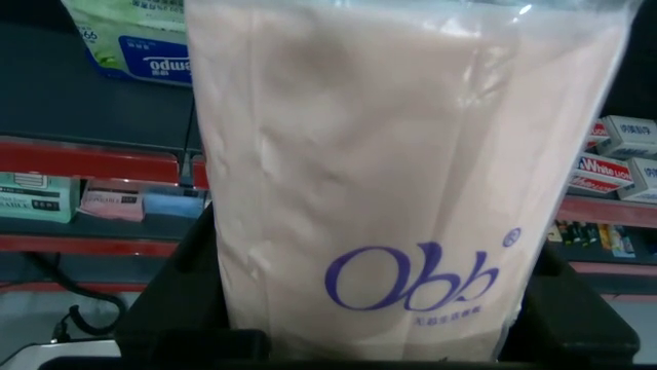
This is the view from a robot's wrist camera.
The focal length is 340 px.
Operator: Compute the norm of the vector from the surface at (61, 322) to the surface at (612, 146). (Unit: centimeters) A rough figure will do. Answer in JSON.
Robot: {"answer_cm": 133}
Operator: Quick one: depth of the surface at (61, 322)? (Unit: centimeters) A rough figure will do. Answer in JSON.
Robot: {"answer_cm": 94}
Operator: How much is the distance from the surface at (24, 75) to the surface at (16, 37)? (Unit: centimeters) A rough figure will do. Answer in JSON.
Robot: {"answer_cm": 5}
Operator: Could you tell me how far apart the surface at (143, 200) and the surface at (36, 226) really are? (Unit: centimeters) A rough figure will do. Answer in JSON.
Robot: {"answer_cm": 20}
